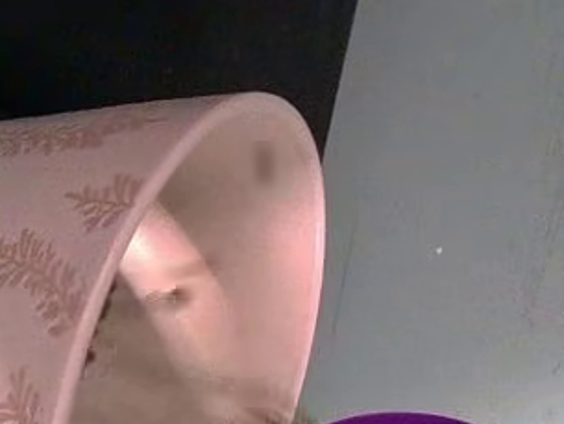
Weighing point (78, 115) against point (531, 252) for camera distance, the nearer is point (78, 115).
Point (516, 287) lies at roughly 697 millimetres from the camera.
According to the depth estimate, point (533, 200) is 700 millimetres from the camera.
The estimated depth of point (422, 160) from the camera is 743 millimetres.
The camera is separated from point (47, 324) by 122 millimetres.
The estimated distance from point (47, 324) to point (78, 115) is 61 millimetres.
